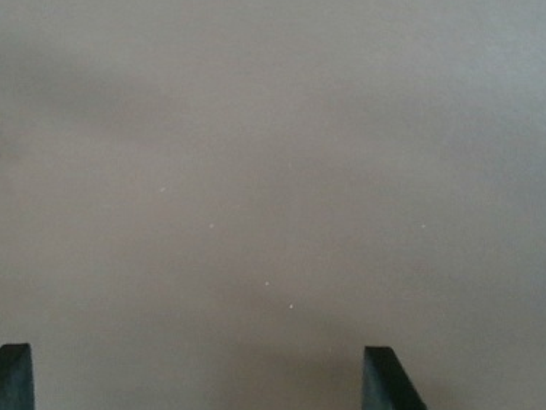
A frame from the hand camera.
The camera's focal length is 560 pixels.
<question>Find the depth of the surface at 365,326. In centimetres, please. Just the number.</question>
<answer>43.0</answer>
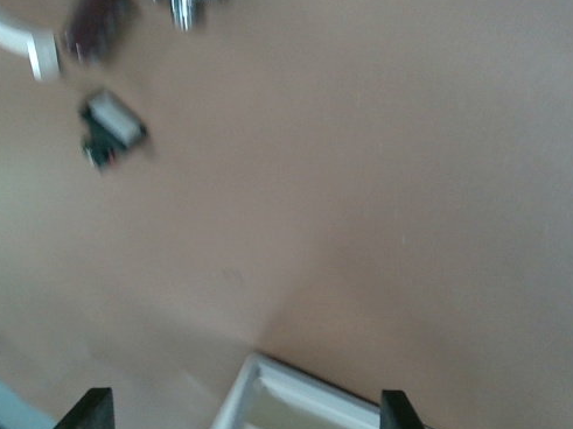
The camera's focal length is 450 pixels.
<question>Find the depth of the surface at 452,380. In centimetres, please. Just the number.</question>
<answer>46.8</answer>
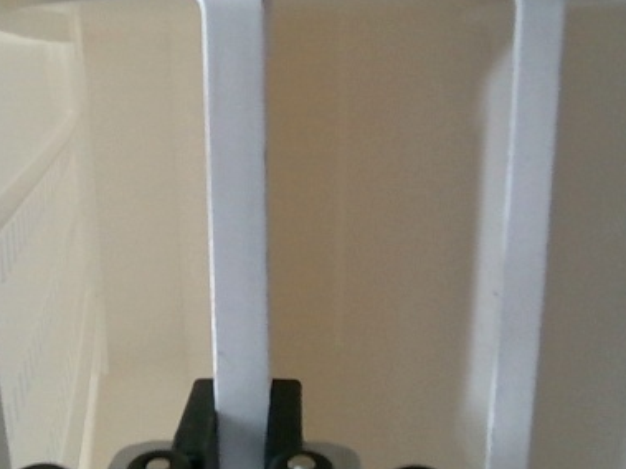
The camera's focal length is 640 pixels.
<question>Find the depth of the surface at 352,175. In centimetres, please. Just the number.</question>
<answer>16.8</answer>
